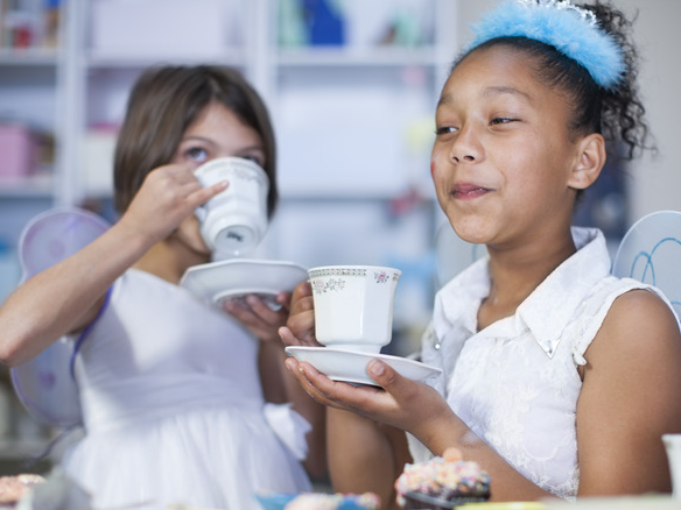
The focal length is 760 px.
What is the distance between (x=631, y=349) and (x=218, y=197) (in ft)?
2.26

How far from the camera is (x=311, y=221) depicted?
315cm

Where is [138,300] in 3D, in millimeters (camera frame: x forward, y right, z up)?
(1371, -359, -82)

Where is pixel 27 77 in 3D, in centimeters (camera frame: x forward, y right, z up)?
(319, -129, 73)

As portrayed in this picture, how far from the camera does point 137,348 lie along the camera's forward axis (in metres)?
1.35

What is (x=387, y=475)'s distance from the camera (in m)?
1.13

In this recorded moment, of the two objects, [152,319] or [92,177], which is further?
[92,177]

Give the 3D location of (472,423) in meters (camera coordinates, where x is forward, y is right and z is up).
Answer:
(1.00, 0.17, -0.22)

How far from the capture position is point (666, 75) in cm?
299

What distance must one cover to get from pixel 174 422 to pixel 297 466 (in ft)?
0.78

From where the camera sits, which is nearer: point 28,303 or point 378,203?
point 28,303

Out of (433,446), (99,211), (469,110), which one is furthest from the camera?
(99,211)

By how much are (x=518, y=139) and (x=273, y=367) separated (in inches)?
27.7

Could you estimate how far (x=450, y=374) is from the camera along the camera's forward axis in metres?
1.11

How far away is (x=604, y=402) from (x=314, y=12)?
2446 millimetres

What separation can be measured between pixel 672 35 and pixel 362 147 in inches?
52.5

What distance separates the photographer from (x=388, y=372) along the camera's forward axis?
0.80m

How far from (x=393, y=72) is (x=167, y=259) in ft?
6.09

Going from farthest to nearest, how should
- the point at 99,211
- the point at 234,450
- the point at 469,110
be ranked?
the point at 99,211
the point at 234,450
the point at 469,110

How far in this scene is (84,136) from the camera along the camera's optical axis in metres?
2.92

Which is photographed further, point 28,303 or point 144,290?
point 144,290

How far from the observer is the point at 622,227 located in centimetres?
289

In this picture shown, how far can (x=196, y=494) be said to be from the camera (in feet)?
4.03
